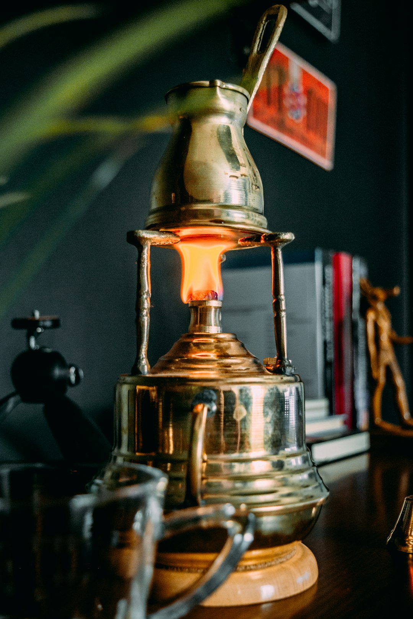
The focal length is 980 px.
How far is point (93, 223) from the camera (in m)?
0.842
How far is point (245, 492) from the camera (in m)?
0.541
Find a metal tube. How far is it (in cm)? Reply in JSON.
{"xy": [145, 289], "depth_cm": 58.6}
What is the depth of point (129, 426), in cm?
57.1
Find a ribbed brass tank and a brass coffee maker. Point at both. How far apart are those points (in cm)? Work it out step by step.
Ribbed brass tank: at (230, 433), depth ≈ 54.7 cm
Brass coffee maker: at (207, 365), depth ≈ 57.5 cm
Offset across the image ≈ 3.9 cm
Depth offset = 57.5 − 54.7 = 2.8 cm
Straight-line distance = √(offset across the image² + depth offset²) = √(3.9² + 2.8²) = 4.8 cm
